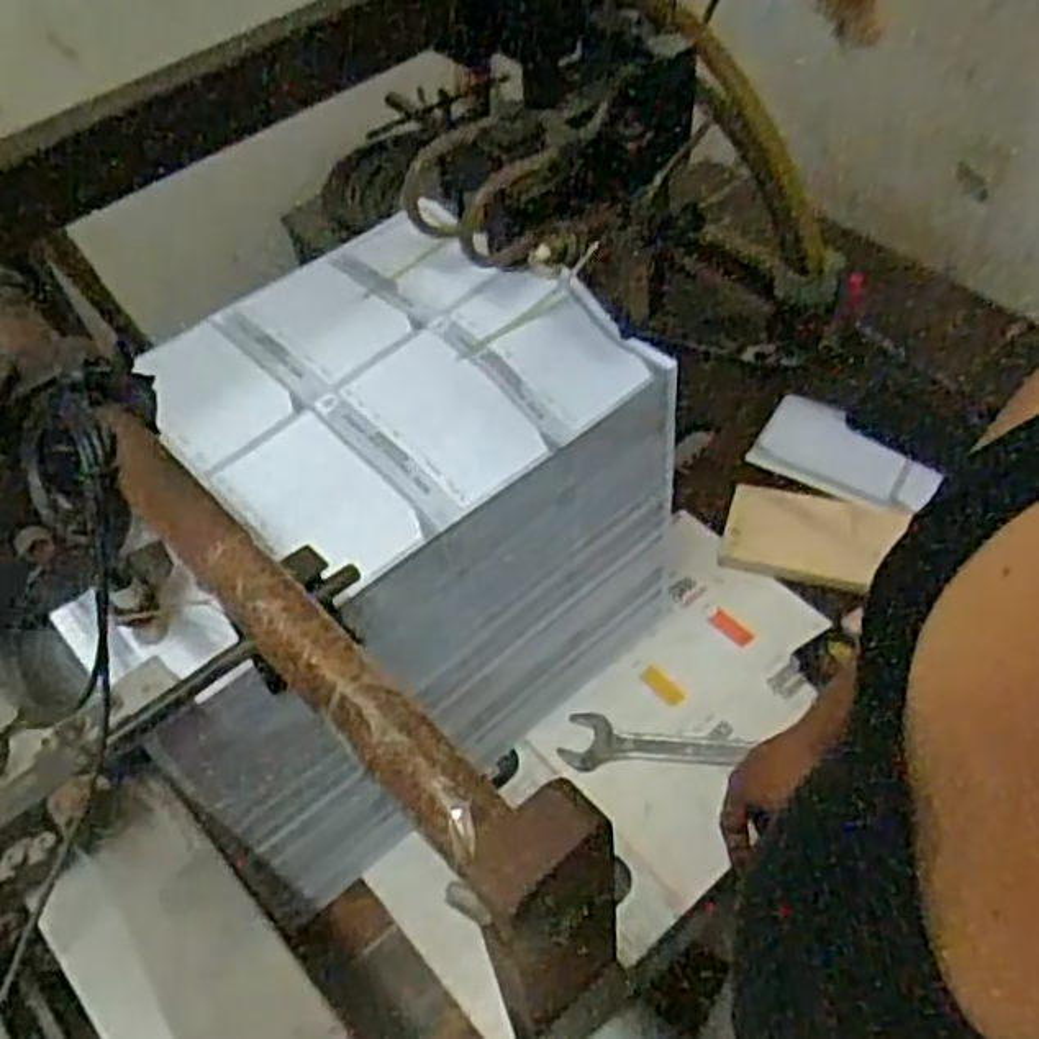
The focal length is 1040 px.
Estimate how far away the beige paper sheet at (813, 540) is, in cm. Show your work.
Opposite edges: (730, 505), (900, 537)
Physical size ≈ 17.2 cm
Apparent size = √((900 - 730)² + (537 - 505)²) = 173 px
Depth = focal length · physical size / apparent size = 1040 · 17.2 / 173 = 103.4 cm
